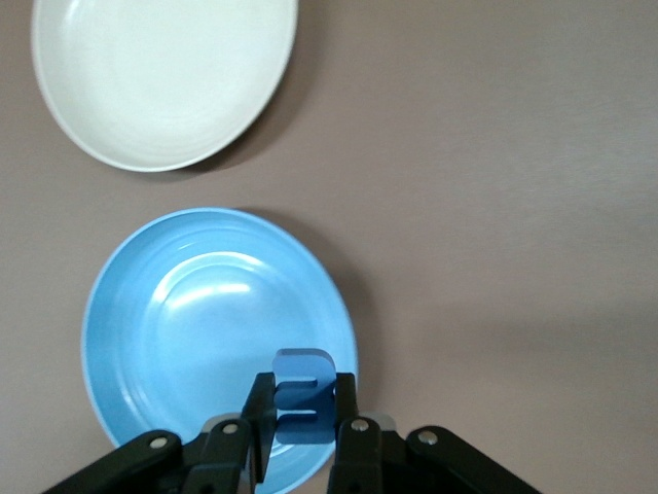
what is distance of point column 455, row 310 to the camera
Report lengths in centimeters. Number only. 25.1
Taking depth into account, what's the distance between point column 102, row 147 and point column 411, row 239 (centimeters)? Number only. 22.5
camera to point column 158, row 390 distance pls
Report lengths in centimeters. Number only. 29.4
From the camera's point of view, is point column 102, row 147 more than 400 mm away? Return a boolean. false
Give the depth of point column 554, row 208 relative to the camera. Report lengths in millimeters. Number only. 237
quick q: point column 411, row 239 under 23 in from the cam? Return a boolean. true
